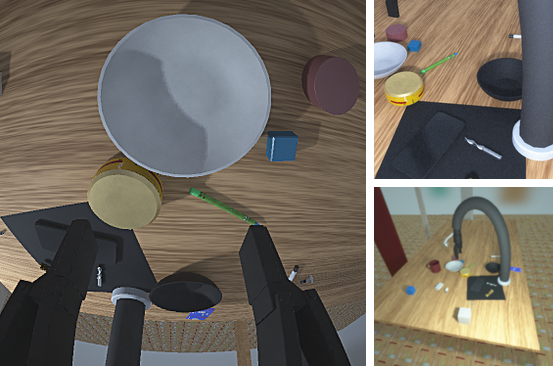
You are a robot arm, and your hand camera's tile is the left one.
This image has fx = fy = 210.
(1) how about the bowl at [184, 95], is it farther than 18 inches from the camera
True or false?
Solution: false
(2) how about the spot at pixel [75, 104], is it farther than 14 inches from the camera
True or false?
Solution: false
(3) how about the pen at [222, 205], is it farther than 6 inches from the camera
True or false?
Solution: true
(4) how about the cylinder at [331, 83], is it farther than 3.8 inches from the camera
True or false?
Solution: true
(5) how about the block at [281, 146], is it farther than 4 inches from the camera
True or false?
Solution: true
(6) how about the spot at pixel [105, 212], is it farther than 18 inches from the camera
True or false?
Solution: false
